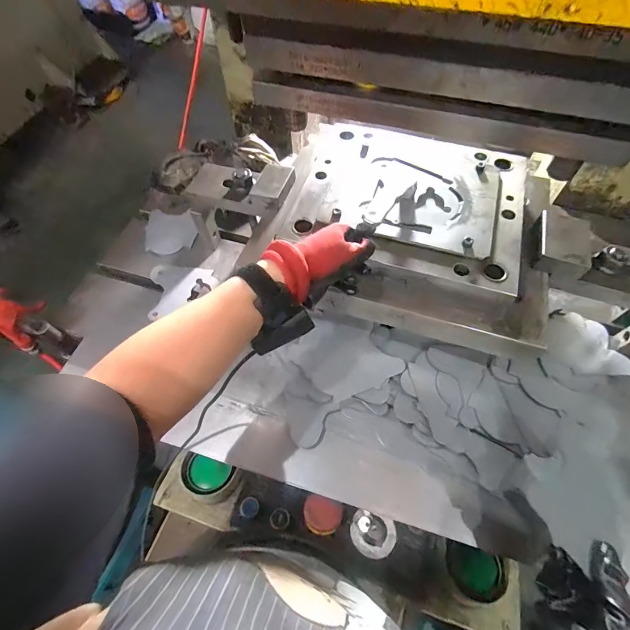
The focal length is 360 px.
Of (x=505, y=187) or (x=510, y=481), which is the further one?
(x=505, y=187)

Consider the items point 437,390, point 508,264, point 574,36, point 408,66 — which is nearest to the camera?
point 574,36

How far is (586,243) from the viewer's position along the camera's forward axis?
0.506 m

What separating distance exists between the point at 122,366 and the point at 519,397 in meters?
0.520

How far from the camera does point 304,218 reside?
517 millimetres

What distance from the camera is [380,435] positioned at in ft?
1.820

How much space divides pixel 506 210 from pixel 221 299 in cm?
43.0

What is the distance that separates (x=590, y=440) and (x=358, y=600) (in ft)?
1.333

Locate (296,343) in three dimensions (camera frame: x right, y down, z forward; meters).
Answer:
(-0.030, 0.046, 0.597)

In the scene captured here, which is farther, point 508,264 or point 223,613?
point 508,264

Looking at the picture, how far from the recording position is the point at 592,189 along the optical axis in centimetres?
76.3

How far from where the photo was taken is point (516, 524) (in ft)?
1.577

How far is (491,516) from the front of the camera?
0.491m

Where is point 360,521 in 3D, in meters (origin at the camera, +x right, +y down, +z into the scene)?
(0.070, 0.316, 0.555)

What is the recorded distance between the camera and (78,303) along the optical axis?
2.296ft

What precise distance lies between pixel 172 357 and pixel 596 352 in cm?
70.5

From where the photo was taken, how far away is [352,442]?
55.1 centimetres

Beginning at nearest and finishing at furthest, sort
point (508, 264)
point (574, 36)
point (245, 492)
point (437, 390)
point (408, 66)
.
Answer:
1. point (574, 36)
2. point (408, 66)
3. point (508, 264)
4. point (437, 390)
5. point (245, 492)

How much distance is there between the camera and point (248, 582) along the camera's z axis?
247mm

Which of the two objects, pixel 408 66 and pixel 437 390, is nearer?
pixel 408 66

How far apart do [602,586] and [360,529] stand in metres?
0.294

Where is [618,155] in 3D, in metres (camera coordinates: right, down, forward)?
(0.239, -0.126, 0.285)

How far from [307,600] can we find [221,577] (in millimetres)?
66
